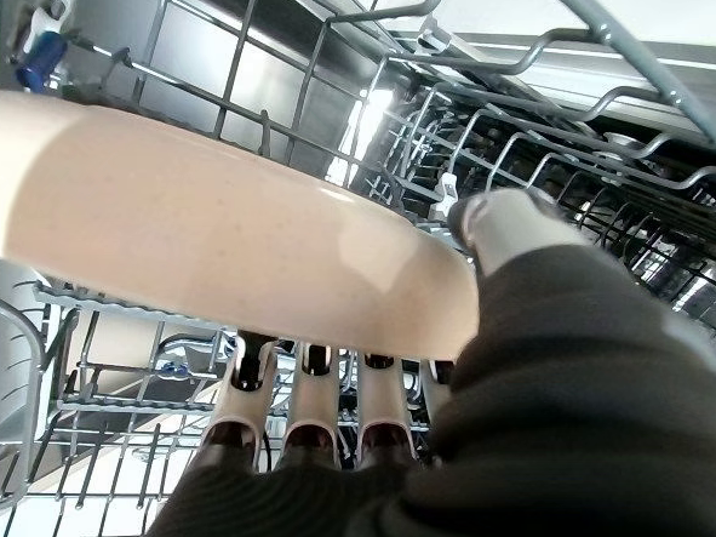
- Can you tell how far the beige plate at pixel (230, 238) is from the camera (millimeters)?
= 84
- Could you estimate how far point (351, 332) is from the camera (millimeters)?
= 96
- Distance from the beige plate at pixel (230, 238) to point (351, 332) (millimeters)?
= 39
